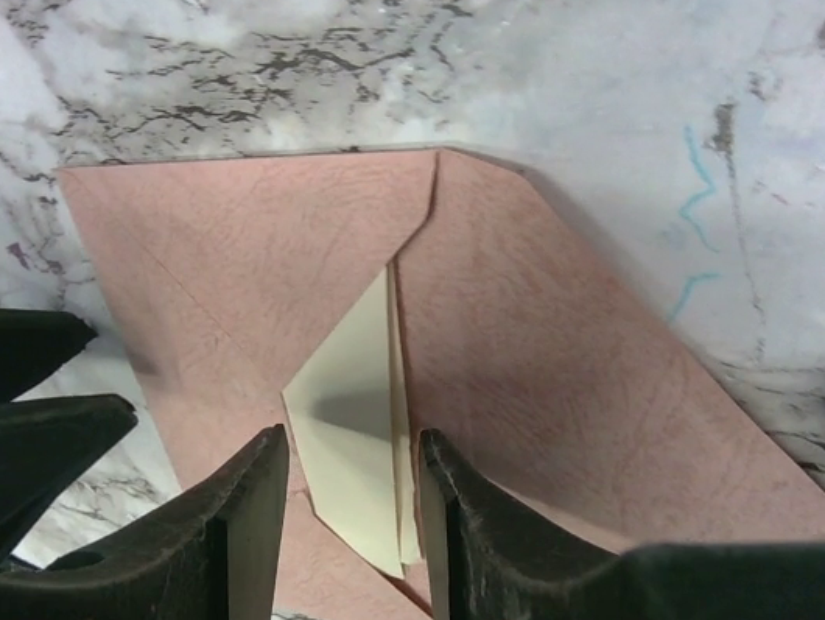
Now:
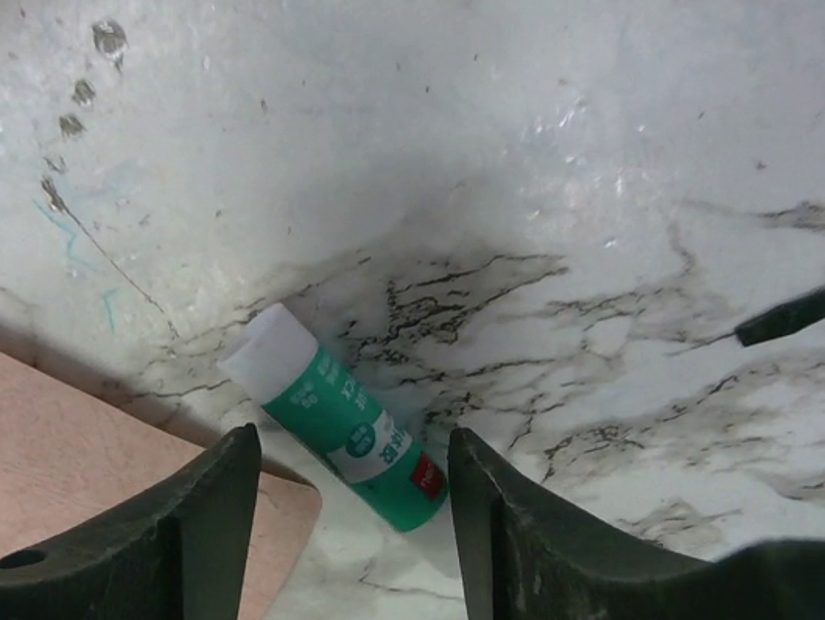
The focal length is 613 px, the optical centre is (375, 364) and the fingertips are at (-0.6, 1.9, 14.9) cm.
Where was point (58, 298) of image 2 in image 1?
[625, 255]
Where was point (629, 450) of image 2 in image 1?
out of view
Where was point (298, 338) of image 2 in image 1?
out of view
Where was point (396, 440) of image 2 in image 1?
out of view
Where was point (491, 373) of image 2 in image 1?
out of view
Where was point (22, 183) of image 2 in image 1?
[688, 99]
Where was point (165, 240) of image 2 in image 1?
out of view
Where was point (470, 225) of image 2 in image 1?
out of view
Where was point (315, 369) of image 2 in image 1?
out of view
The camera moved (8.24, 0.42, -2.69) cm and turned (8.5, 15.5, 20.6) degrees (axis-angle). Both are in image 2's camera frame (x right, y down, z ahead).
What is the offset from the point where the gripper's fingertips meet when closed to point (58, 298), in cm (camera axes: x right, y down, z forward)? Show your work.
In image 1: (625, 255)
Lens distortion: small
Corrected for the turn = (625, 255) rotated by (-8.5, -15.5, -20.6) degrees = (413, 304)
Shift in x = 413 - 58 = 355 px
Pixels from centre = 413 - 375 = 38 px
Depth = (focal length · move right - pixels from centre · move ahead) / shift = (613 · 8.24 - 38 · (-2.69)) / 355 = (5051.12 - (-102.22)) / 355 = 5153.34 / 355 = 14.5 cm
Right of the camera = (x - centre x) · depth / focal length = (58 - 375) · 14.5 / 613 = -7.5 cm
Down from the camera = (y - centre y) · depth / focal length = (298 - 364) · 14.5 / 613 = -1.6 cm
From the fingertips = (right, down, depth) - fingertips = (-7.5, -1.6, 14.5) - (-0.6, 1.9, 14.9) = (-6.9, -3.5, -0.4) cm
Between the fingers? no
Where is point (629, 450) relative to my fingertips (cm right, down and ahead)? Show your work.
In image 1: out of view, so can't triangulate
Estimated depth ≈ 15.5 cm
Right of the camera = (x - centre x) · depth / focal length = (629 - 375) · 15.5 / 613 = 6.4 cm
Down from the camera = (y - centre y) · depth / focal length = (450 - 364) · 15.5 / 613 = 2.2 cm
From the fingertips = (right, down, depth) - fingertips = (6.4, 2.2, 15.5) - (-0.6, 1.9, 14.9) = (7.0, 0.3, 0.6) cm
Between the fingers? no
